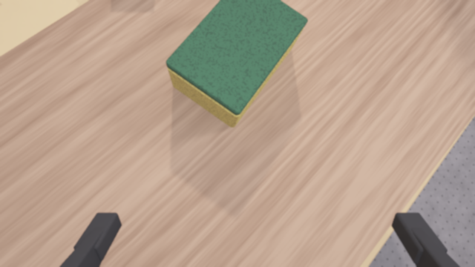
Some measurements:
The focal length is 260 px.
the sponge axial distance ahead of gripper - 0.116 meters
the point at column 21, row 248 relative to gripper - Left 0.156 meters / down 0.076 meters / forward 0.038 meters
required lateral move for the sponge - Left
end effector to the point at column 360, row 109 axial - 0.145 meters
